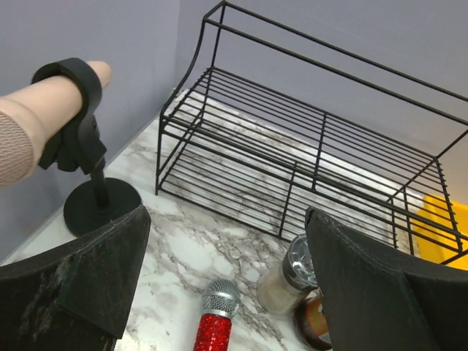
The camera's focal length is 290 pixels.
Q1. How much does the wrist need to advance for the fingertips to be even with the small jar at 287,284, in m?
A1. I'd say 0.040m.

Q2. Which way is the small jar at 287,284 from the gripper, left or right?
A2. I'd say right.

